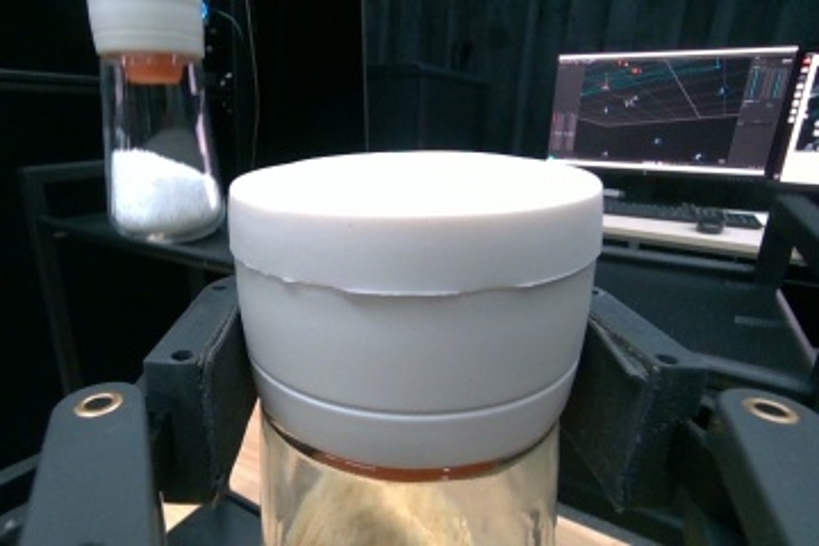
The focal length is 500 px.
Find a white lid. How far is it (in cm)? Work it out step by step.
Position in the image: (137, 26)
Edge pixels: (92, 29), (201, 29)
Apparent size = 201 - 92 = 109 px
Physical size: about 4.8 cm
Distance from the camera = focal length * physical size / apparent size = 500 * 4.8 / 109 = 22.0 cm
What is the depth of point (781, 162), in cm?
143.7
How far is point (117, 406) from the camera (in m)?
0.069
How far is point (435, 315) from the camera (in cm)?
6.2
